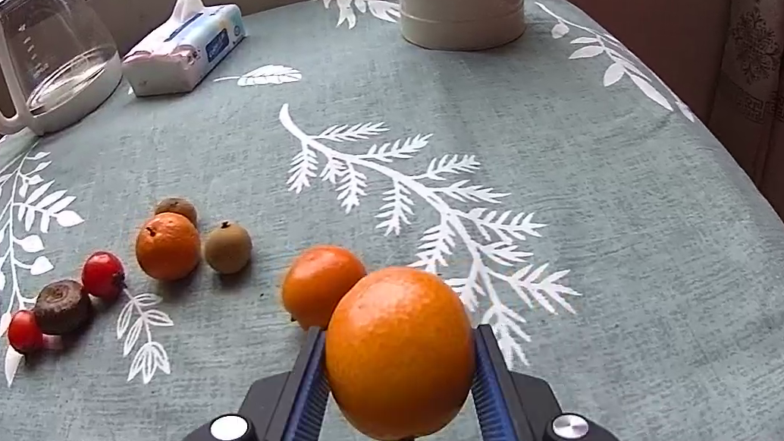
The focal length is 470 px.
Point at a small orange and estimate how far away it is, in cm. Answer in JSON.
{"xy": [397, 350], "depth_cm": 9.8}
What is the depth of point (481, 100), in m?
0.336
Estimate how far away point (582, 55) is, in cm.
36.2
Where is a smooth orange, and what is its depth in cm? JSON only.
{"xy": [166, 244], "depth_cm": 23.7}
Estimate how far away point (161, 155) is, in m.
0.347
